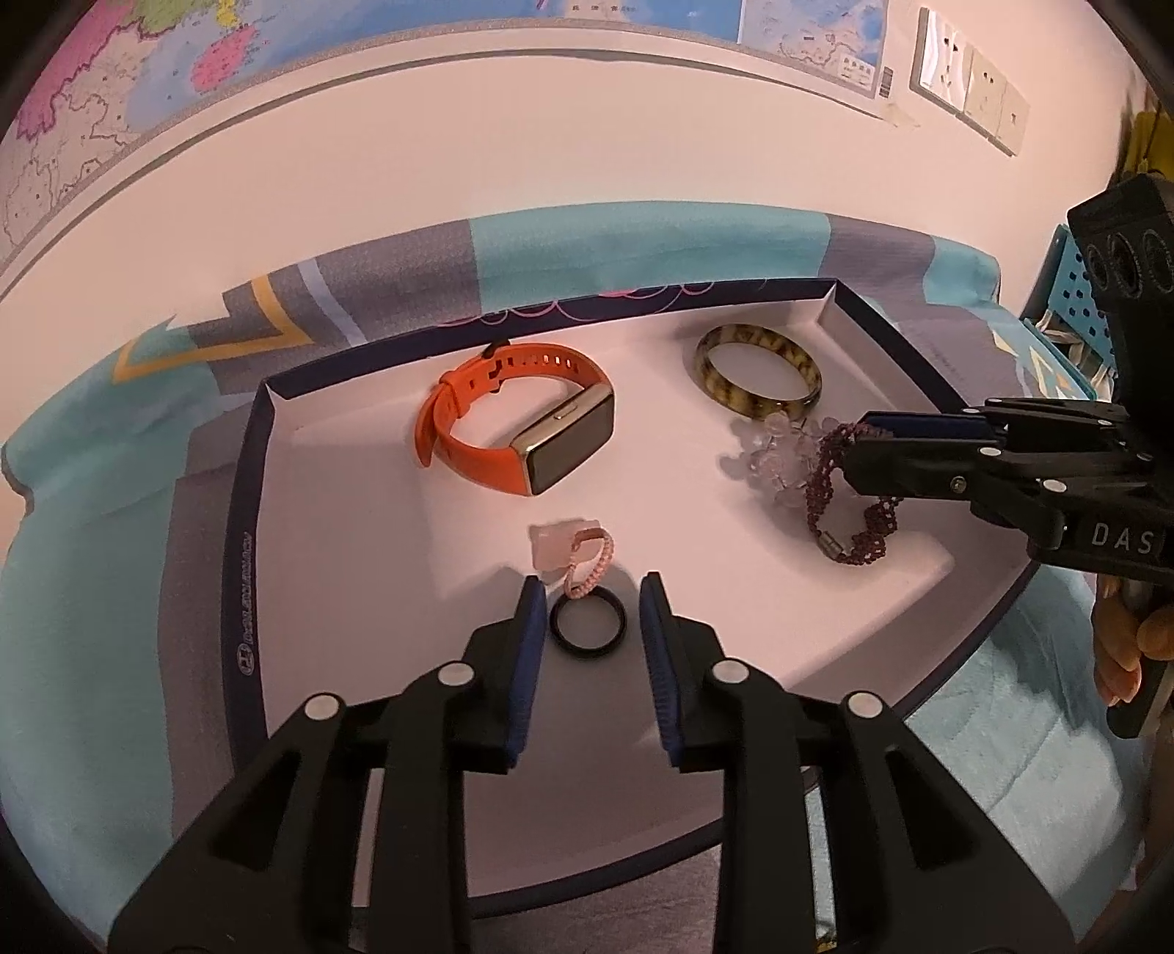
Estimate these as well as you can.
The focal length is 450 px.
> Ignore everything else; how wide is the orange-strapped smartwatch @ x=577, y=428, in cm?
Somewhere near 6.6 cm.
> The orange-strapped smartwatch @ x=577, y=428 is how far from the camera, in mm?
Roughly 147 mm from the viewpoint.
